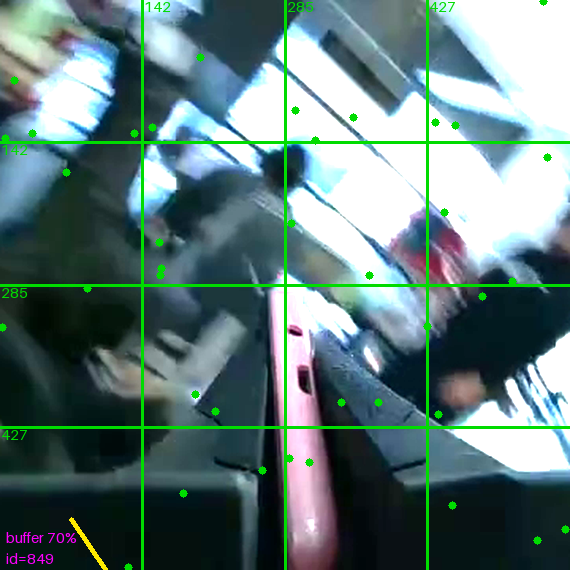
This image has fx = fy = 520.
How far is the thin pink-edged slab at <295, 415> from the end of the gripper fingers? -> ~3 centimetres
